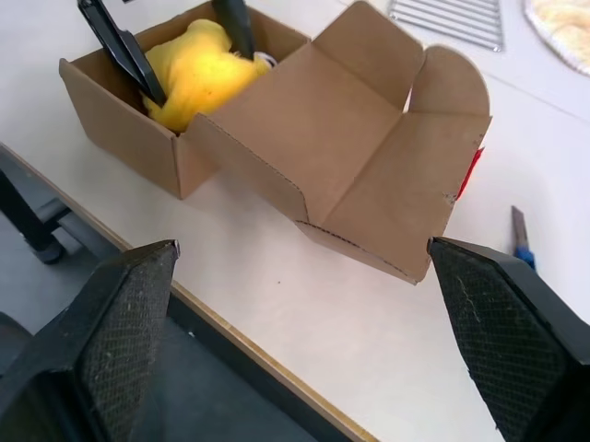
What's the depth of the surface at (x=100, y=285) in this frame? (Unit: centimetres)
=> 6.9 centimetres
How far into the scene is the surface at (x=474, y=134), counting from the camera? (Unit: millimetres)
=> 234 millimetres
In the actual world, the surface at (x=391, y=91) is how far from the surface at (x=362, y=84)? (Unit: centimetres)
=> 2.2 centimetres
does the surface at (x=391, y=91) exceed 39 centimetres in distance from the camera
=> No
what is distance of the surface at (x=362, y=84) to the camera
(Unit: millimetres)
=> 276 millimetres
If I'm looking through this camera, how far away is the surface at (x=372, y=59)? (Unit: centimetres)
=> 26.2 centimetres
